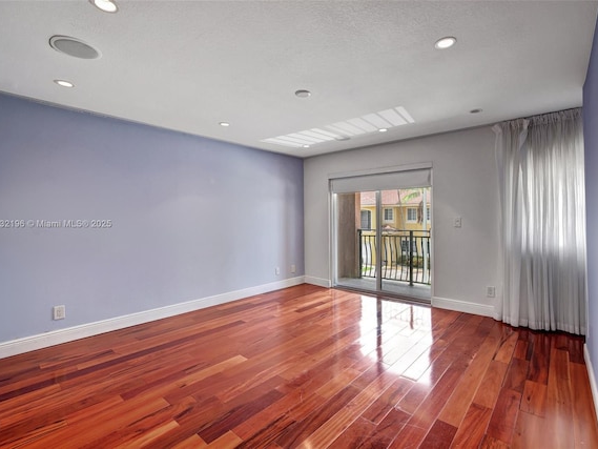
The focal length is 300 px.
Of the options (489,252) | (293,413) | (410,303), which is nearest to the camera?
(293,413)

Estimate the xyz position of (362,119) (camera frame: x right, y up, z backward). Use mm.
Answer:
(776, 1283, -3571)

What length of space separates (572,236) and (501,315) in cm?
122

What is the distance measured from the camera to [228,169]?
4776 millimetres

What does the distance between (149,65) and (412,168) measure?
11.7 feet

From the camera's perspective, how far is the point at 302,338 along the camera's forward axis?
10.7ft

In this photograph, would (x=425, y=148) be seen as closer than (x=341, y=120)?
No

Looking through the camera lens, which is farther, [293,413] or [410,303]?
[410,303]

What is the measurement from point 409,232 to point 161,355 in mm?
3871

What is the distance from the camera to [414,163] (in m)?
4.39

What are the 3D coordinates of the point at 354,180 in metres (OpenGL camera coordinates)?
(1.00, 0.78, -5.19)

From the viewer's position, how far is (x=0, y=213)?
9.73ft

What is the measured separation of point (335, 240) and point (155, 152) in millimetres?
3314

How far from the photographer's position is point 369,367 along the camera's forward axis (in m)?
2.57

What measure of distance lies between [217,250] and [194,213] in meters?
0.66

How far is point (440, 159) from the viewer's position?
163 inches

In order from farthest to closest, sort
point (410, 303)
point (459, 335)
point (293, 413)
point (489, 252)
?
point (410, 303), point (489, 252), point (459, 335), point (293, 413)

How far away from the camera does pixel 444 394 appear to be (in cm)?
214

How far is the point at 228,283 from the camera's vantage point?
4.78 m

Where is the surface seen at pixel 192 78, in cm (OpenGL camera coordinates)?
(-89, 124, -255)

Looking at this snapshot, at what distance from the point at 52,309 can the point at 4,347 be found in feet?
1.47

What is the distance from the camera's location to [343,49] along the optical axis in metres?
2.08
